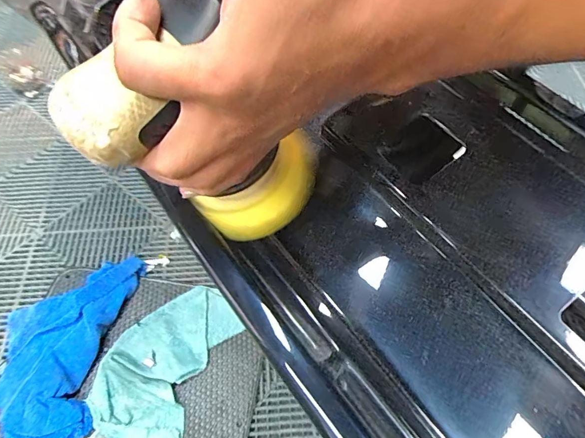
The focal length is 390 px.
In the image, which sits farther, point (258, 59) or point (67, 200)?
point (67, 200)

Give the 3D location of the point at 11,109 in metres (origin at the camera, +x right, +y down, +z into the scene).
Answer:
(-0.715, -0.278, 1.015)

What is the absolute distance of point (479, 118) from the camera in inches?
14.40

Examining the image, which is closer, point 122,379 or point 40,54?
point 122,379

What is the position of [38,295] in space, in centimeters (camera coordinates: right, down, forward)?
(-49.7, 15.1, 76.1)

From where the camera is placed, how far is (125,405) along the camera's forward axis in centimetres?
63.8

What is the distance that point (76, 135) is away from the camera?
0.19 m

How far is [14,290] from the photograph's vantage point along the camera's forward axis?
0.77 metres

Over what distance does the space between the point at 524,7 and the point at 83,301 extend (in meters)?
0.76

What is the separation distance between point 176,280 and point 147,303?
72mm

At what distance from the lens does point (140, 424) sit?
633 mm

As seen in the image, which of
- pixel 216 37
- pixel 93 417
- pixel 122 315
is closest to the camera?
pixel 216 37

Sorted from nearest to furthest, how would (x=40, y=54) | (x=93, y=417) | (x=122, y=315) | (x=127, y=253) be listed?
(x=93, y=417) < (x=122, y=315) < (x=127, y=253) < (x=40, y=54)

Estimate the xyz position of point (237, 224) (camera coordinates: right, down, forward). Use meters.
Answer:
(-0.040, 0.004, 0.284)

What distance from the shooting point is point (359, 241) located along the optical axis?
339 millimetres

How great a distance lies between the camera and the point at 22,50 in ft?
3.48

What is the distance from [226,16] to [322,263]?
0.22 metres

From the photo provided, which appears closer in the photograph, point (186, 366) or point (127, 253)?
point (186, 366)

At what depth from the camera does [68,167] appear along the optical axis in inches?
36.80

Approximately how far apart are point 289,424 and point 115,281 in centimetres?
42.1

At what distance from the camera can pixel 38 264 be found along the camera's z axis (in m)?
0.80

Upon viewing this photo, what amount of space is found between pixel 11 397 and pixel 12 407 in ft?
0.06

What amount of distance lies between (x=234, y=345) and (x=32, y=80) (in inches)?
35.09
